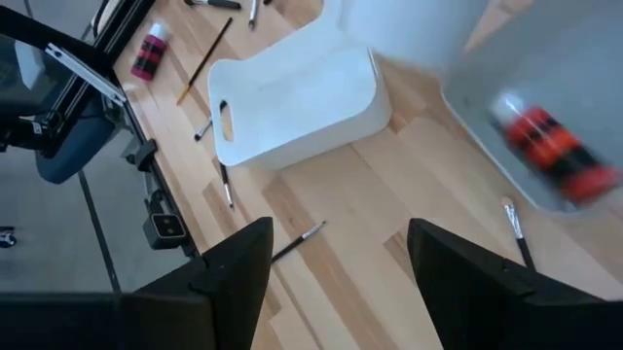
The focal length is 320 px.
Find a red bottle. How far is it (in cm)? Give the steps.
Location: (148, 59)
Edges: (140, 77), (163, 25)
Size in the image = sqrt((163 - 140)**2 + (77 - 25)**2) = 57 px
Actual size ~ 10.1 cm
Distance from the camera = focal length * actual size / size in the image = 320 * 10.1 / 57 = 56.7 cm
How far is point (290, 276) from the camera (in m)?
0.385
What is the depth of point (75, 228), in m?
2.275
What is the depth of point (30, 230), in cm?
261.1
